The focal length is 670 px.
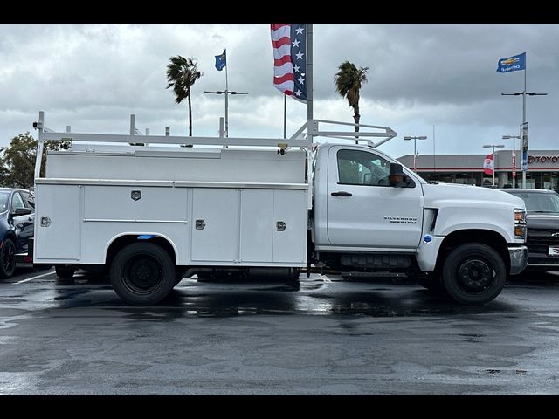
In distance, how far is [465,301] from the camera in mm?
10242

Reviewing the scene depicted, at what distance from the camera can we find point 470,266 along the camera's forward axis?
33.5ft

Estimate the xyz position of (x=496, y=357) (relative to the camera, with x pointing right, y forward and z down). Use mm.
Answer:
(2303, 7137, 1571)

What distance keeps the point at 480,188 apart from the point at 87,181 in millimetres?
5955

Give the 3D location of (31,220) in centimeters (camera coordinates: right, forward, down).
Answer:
(-534, 1449, 24)

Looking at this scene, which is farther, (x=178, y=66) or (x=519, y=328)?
(x=178, y=66)

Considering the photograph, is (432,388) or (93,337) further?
(93,337)

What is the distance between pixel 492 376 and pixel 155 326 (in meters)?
4.36

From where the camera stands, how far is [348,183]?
10172mm

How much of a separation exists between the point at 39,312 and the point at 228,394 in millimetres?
4980

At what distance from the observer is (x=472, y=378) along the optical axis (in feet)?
20.5

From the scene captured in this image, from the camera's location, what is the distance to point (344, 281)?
45.3 ft

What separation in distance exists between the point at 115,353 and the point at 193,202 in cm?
320

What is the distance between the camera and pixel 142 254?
9961 mm

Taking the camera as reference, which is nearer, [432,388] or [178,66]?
[432,388]

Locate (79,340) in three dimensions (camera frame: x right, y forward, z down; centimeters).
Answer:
(-233, 781, 153)

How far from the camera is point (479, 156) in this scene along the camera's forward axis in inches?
2450

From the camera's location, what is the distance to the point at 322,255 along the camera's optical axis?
10477mm

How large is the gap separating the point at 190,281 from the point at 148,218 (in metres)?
3.93

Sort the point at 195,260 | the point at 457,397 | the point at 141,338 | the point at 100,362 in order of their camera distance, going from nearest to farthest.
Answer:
the point at 457,397
the point at 100,362
the point at 141,338
the point at 195,260

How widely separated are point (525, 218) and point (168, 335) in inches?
225

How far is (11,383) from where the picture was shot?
5.97 meters

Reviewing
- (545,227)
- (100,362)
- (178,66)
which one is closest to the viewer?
(100,362)
